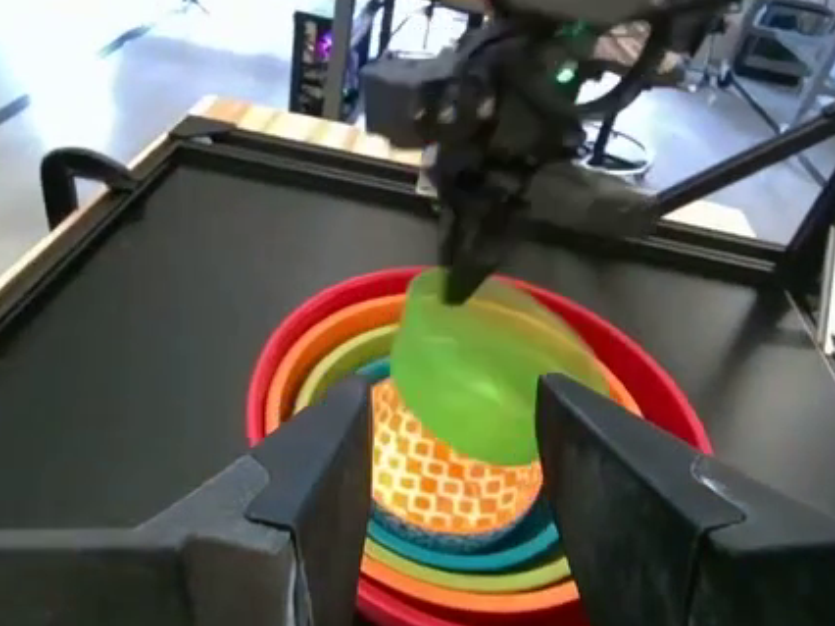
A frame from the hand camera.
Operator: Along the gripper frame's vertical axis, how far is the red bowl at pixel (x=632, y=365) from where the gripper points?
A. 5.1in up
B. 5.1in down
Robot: B. 5.1in down
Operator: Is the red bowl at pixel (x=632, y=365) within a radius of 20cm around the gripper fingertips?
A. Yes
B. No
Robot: B. No
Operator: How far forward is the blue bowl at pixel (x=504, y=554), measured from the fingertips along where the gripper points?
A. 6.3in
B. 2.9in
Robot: A. 6.3in
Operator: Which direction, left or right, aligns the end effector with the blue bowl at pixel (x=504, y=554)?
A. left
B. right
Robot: B. right
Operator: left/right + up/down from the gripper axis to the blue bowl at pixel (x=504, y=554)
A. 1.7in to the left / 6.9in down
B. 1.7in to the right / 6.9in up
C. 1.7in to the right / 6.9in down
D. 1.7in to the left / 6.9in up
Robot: C. 1.7in to the right / 6.9in down
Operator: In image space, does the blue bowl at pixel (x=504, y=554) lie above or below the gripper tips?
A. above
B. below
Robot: B. below
